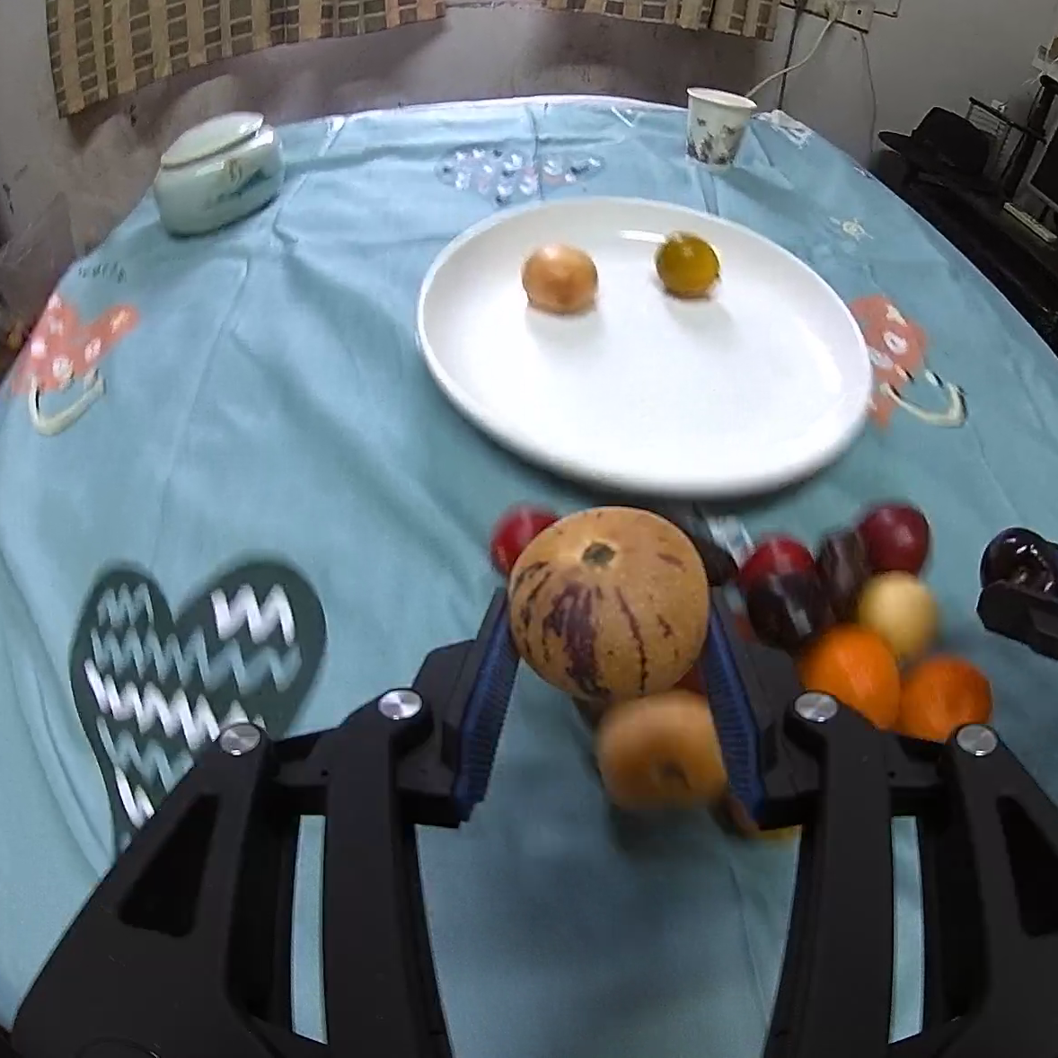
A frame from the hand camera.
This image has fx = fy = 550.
To fix the centring error on the white oval plate at pixel (738, 391), should the camera be rotated right or left?
=> Right.
First claim: the large yellow melon-like fruit at pixel (608, 594) is nearer the camera than the paper cup at pixel (718, 115). Second claim: the paper cup at pixel (718, 115) is nearer the camera than the large yellow melon-like fruit at pixel (608, 594). Which is false, the first claim or the second claim?
=> The second claim.
If the camera were focused on the large yellow melon-like fruit at pixel (608, 594), would switching to the paper cup at pixel (718, 115) mean focusing nearer?
=> No.
To crop the large yellow melon-like fruit at pixel (608, 594) out of the photo while keeping the paper cup at pixel (718, 115), which edge should you trim from: top or bottom?
=> Bottom.
